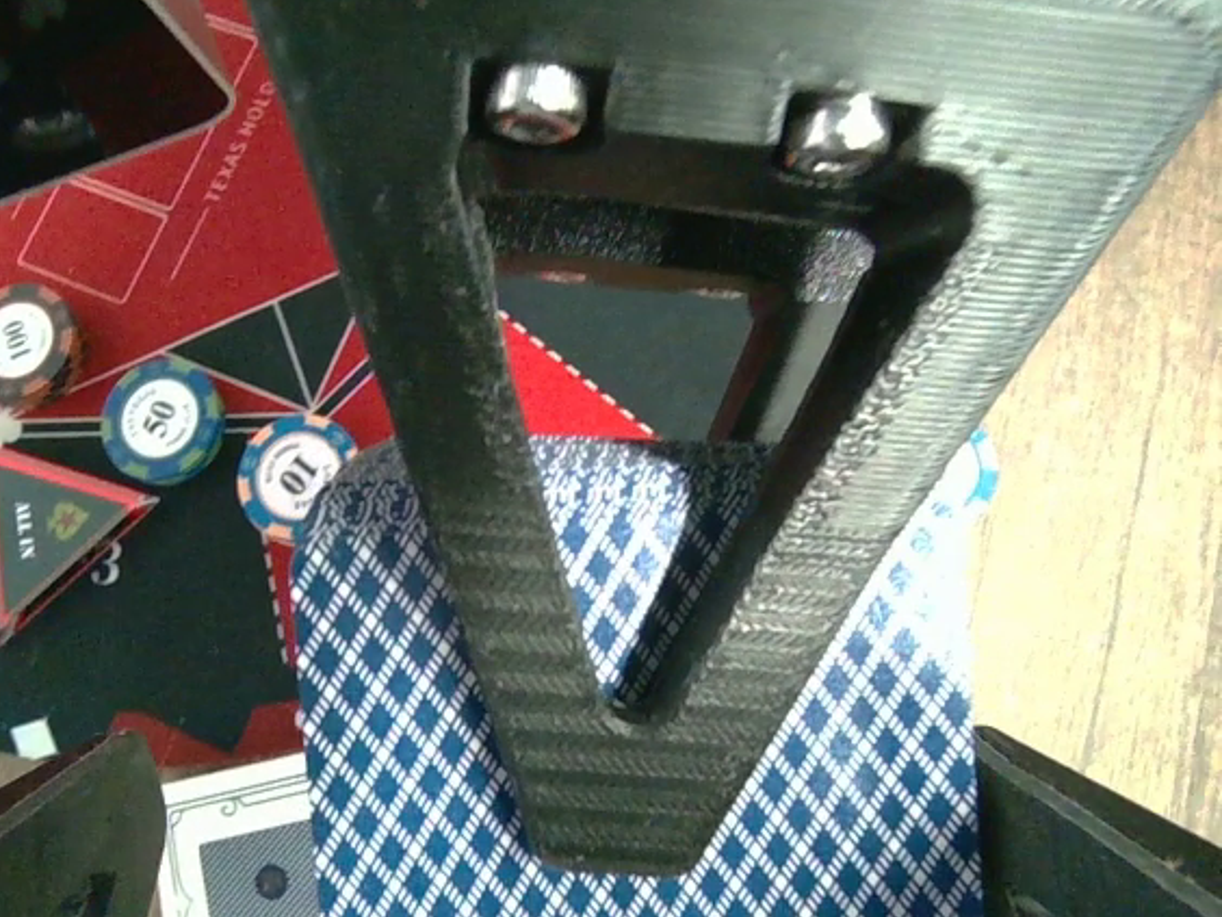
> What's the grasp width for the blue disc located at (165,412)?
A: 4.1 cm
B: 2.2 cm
A
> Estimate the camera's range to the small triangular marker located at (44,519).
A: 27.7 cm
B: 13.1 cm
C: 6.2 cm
A
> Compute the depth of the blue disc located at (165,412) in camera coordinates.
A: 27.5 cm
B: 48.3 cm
A
